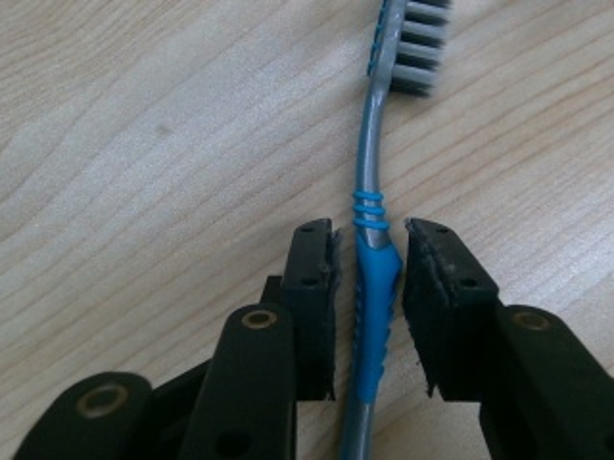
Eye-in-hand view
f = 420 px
Is pixel (426, 345) or is pixel (202, 152) the farther one from the camera? Reply in plain English.
Of the pair pixel (426, 345) and pixel (202, 152), the one farther out is pixel (202, 152).
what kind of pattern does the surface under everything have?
it has a light wood grain pattern with streaky lines.
What distance separates the toothbrush at (375, 288) from pixel (469, 322)? A rough figure will do. Reply in plain English.
A string stretched from the toothbrush at (375, 288) to pixel (469, 322) would measure 0.02 metres.
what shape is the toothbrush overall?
it's long and slender, with a thicker grip section partway along.
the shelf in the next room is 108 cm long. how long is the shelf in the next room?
the shelf in the next room is 108 cm long.
Tell me the distance from the viewpoint to the toothbrush at (375, 288). A rough figure will do. Reply in plain English.
The toothbrush at (375, 288) lies at roughly 0.09 metres from the camera.
Tell me how far into the scene pixel (298, 39) sits, measured from the camera. A rough figure will do. Reply in plain English.
The range from the camera to pixel (298, 39) is 0.11 metres.
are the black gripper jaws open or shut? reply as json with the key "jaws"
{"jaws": "open"}
